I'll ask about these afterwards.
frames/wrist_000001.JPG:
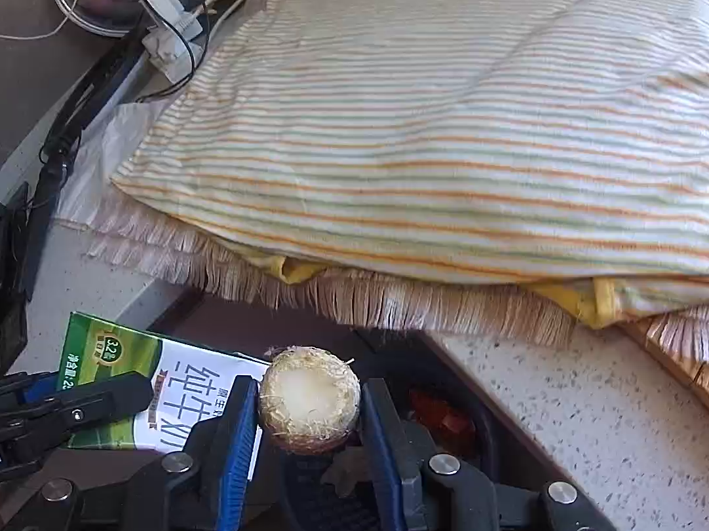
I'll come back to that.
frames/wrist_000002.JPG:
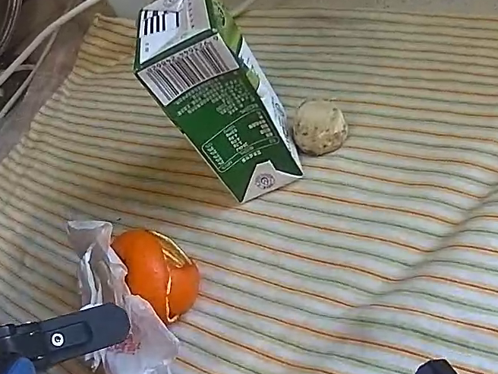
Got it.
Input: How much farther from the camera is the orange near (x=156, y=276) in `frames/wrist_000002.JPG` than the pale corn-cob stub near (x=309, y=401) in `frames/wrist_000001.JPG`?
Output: 0.106 metres
